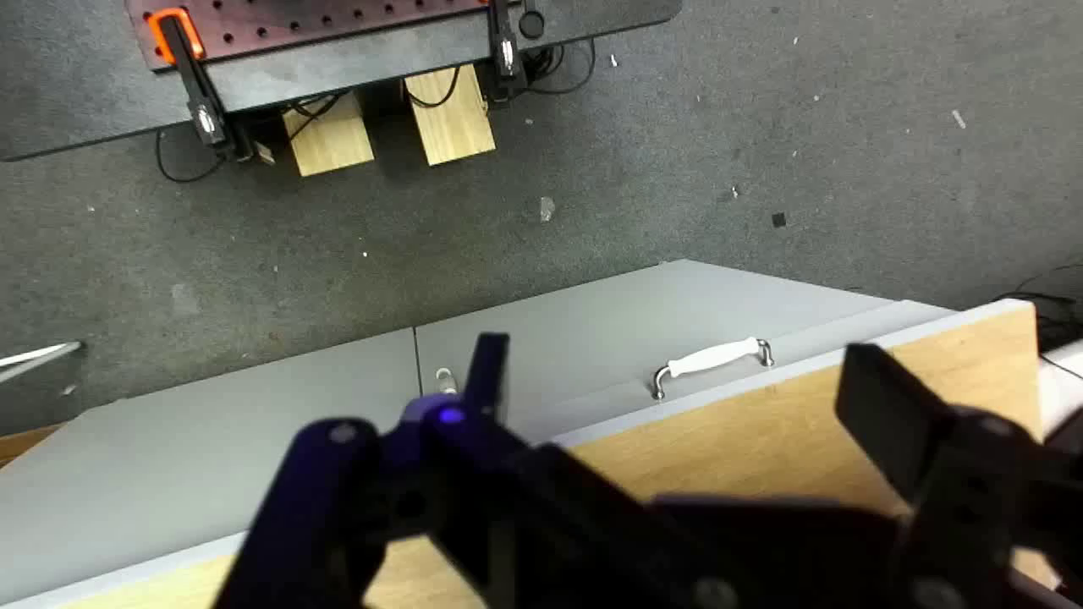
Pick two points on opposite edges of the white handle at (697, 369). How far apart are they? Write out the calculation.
Actual span ≈ 13.3 cm
Opposite edges: (652, 384), (770, 347)
Span in the image = √((770 - 652)² + (384 - 347)²) = 124 px
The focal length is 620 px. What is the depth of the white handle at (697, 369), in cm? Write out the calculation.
Depth = focal length × actual span / span in the image = 620 × 13.3 / 124 = 66.5 cm
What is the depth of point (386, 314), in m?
1.436
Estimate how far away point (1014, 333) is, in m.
0.599
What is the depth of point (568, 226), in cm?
148.4
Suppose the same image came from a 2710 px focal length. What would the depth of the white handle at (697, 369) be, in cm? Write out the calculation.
Depth = focal length × actual span / span in the image = 2710 × 13.3 / 124 = 290.7 cm
